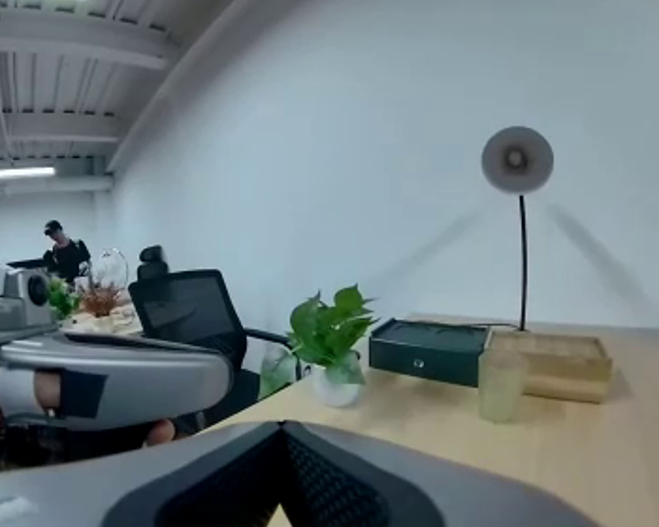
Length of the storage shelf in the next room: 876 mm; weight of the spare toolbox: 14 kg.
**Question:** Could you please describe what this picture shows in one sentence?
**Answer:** A wide-angle view from a gripper shows a light wooden desk with a leafy potted plant, a dark green box, a translucent cup, a wooden tray and a lamp against a pale wall, with an office chair and a person in a dark cap to the left.

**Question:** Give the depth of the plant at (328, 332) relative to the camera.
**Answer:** 0.48 m.

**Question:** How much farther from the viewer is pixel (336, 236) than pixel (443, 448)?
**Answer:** 0.91 m.

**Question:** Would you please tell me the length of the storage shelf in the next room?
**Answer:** The storage shelf in the next room is 876 mm long.

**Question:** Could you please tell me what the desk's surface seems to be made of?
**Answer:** It seems to be made of light-coloured wood or a wood-look laminate.

